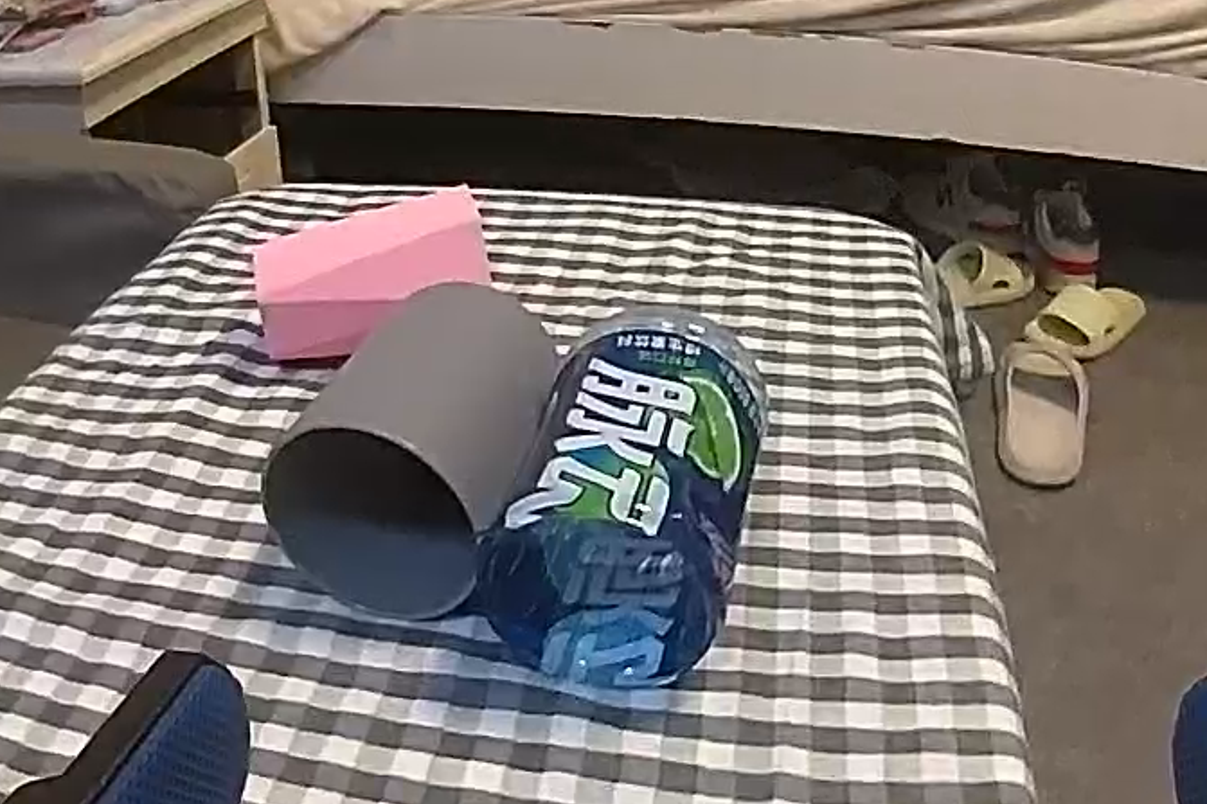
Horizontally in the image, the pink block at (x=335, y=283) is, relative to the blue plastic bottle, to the left.
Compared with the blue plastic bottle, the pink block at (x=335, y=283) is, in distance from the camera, farther.
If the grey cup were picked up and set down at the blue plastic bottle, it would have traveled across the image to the right.
